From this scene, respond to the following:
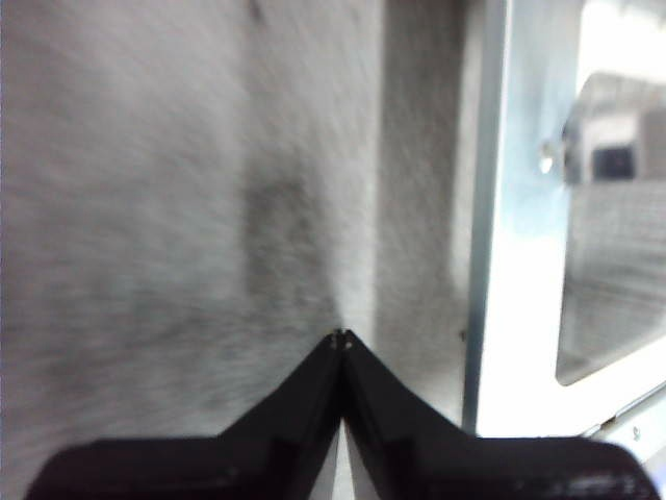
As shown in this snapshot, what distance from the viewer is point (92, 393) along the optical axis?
0.337 ft

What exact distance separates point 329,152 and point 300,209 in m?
0.017

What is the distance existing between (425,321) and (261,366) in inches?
2.33

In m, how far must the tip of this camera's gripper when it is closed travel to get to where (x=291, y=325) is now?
0.018

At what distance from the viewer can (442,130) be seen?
0.487 feet

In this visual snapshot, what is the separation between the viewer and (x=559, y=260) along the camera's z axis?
0.150 m

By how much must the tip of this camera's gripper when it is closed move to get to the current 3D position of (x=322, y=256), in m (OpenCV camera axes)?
(-0.006, -0.028, 0.007)

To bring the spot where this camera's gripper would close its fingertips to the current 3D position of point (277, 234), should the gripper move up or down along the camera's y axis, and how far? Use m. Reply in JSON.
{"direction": "up", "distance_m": 0.034}

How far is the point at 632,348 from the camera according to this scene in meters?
0.189

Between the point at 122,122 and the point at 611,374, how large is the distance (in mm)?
185

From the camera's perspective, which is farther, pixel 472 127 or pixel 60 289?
pixel 472 127

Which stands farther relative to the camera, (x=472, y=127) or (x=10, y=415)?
(x=472, y=127)

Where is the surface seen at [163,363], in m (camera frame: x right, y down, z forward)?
(-0.041, 0.026, 0.111)

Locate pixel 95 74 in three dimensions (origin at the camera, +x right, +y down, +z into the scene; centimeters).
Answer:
(-4.8, -3.5, 9.3)

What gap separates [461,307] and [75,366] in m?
0.119

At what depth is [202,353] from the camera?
11.6 cm

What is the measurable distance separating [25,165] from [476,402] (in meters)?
0.127

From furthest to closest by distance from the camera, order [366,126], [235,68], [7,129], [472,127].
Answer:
[472,127], [366,126], [235,68], [7,129]

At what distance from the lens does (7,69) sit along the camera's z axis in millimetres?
85

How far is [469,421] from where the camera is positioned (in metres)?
0.141

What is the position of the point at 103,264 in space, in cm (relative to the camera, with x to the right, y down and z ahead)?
(-5.0, 0.3, 10.0)

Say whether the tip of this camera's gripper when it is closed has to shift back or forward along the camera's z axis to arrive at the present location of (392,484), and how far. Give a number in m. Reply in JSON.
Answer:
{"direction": "back", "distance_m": 0.056}

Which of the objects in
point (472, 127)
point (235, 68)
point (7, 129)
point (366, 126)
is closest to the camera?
point (7, 129)

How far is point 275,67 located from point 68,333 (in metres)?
0.075

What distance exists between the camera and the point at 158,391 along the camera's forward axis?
0.364 ft

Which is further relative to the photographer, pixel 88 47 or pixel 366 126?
pixel 366 126

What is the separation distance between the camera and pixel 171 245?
0.107 meters
